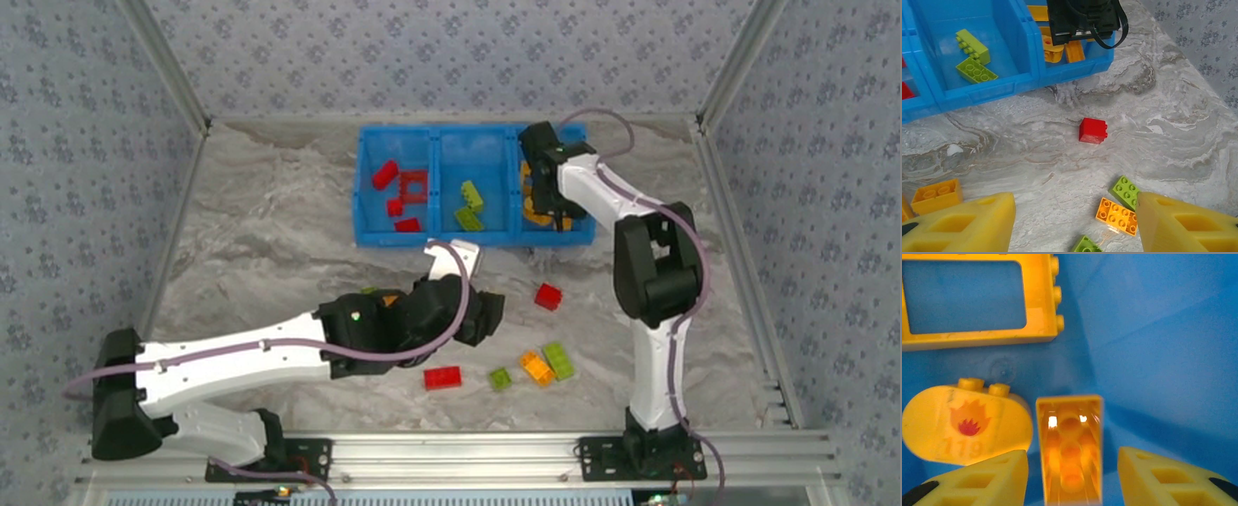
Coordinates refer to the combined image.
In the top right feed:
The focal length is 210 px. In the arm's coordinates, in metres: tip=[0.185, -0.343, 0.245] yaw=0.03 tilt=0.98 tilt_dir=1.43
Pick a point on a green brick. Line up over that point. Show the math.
Green brick: at (1125, 191)
Where the gripper would land: (1033, 229)
Error right in the picture: about 0.135 m
Error up in the picture: about 0.055 m
Picture right, in the arm's axes = (cos(yaw), sin(yaw)) = (cos(0.03), sin(0.03)) = (1.000, 0.030)
Picture up, in the arm's axes = (-sin(yaw), cos(yaw)) = (-0.030, 1.000)
Move = error right * picture right + error up * picture up = 0.135 * (1.000, 0.030) + 0.055 * (-0.030, 1.000) = (0.133, 0.059) m
New position = tip + move = (0.185, -0.343) + (0.133, 0.059) = (0.318, -0.284) m
Length of the move = sqrt(0.133^2 + 0.059^2) = 0.145 m
Lined up already (within 0.02 m)? 0.145 >= 0.02, so no
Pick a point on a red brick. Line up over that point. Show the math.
Red brick: at (1092, 130)
Where the gripper would land: (1033, 229)
Error right in the picture: about 0.078 m
Error up in the picture: about 0.147 m
Picture right, in the arm's axes = (cos(yaw), sin(yaw)) = (cos(0.03), sin(0.03)) = (1.000, 0.030)
Picture up, in the arm's axes = (-sin(yaw), cos(yaw)) = (-0.030, 1.000)
Move = error right * picture right + error up * picture up = 0.078 * (1.000, 0.030) + 0.147 * (-0.030, 1.000) = (0.074, 0.149) m
New position = tip + move = (0.185, -0.343) + (0.074, 0.149) = (0.259, -0.194) m
Length of the move = sqrt(0.074^2 + 0.149^2) = 0.166 m
Lined up already (within 0.02 m)? 0.166 >= 0.02, so no
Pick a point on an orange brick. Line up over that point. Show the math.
Orange brick: at (937, 195)
Where the gripper would land: (1033, 229)
Error right in the picture: about -0.125 m
Error up in the picture: about 0.034 m
Picture right, in the arm's axes = (cos(yaw), sin(yaw)) = (cos(0.03), sin(0.03)) = (1.000, 0.030)
Picture up, in the arm's axes = (-sin(yaw), cos(yaw)) = (-0.030, 1.000)
Move = error right * picture right + error up * picture up = -0.125 * (1.000, 0.030) + 0.034 * (-0.030, 1.000) = (-0.126, 0.030) m
New position = tip + move = (0.185, -0.343) + (-0.126, 0.030) = (0.059, -0.313) m
Length of the move = sqrt((-0.126)^2 + 0.030^2) = 0.130 m
Lined up already (within 0.02 m)? 0.130 >= 0.02, so no
